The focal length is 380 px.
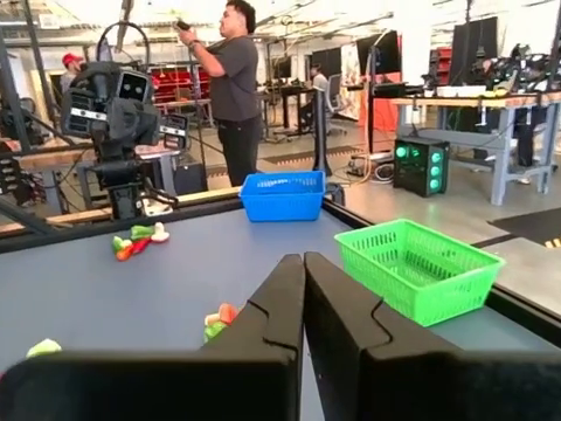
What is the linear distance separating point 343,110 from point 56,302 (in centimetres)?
443.9

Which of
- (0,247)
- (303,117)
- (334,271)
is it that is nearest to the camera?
(334,271)

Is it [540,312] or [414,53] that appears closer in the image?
[540,312]

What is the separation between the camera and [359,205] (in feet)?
11.15

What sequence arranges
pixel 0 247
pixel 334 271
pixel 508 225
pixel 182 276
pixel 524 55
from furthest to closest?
pixel 524 55 → pixel 508 225 → pixel 0 247 → pixel 182 276 → pixel 334 271

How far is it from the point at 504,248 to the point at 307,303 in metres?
2.75

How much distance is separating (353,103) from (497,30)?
1524 millimetres

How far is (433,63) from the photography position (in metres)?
3.83

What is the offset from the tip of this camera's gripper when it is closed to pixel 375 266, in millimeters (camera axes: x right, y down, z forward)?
(96, 40, 298)

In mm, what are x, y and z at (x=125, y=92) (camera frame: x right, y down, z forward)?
(-231, -175, 552)

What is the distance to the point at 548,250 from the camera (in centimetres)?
239.1

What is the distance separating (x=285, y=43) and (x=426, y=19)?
154.9 cm

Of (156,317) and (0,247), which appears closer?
(156,317)

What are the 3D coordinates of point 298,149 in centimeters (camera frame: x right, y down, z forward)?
(20.8, -72.9, 455.1)

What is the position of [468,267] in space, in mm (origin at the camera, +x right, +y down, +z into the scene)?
(206, 63, 430)

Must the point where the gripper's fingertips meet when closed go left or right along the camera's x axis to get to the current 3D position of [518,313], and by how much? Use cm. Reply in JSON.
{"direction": "right", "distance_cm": 23.2}

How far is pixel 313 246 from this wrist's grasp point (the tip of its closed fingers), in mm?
472

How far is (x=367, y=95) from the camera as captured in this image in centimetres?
393.5

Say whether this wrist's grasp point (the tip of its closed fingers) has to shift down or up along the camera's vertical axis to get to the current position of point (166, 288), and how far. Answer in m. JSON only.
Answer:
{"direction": "down", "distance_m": 0.080}

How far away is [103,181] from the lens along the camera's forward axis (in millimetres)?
679

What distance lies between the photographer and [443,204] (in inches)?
130.09

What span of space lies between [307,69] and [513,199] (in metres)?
2.65

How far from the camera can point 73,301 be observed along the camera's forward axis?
44.8 centimetres

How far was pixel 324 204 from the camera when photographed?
73.7cm

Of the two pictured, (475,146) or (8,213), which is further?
(475,146)

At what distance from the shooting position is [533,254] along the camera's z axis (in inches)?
93.23

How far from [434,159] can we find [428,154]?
0.242 ft
